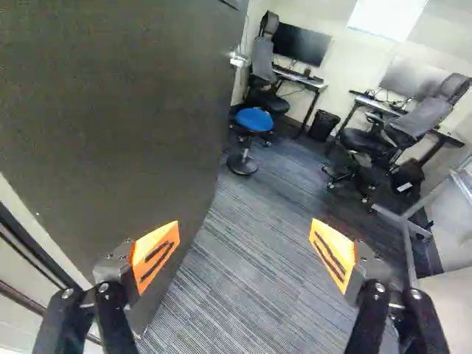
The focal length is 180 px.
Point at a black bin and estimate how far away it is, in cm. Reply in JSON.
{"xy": [323, 125], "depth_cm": 268.7}
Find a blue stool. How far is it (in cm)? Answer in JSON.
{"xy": [254, 119], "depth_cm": 142.7}
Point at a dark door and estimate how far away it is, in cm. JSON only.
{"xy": [125, 110], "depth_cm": 27.6}
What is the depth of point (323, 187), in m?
1.885
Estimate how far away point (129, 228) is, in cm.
40.1
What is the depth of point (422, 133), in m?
1.442
